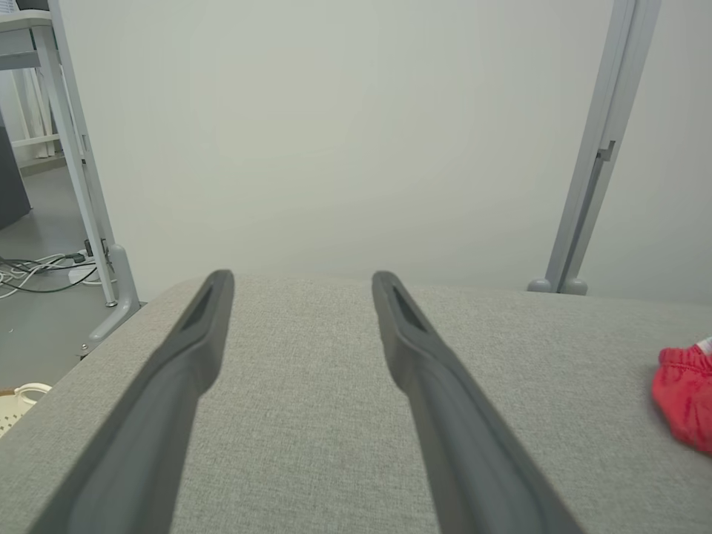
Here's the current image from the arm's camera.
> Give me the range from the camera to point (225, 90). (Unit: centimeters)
63.5 cm.
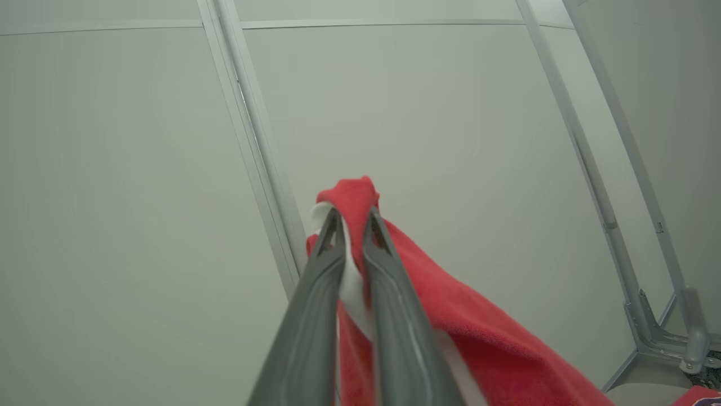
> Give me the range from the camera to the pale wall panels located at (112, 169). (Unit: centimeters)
39.4 cm.
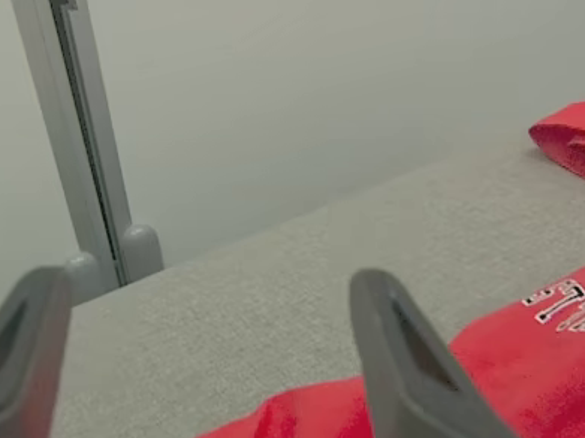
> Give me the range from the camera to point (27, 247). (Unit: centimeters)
64.6 cm.
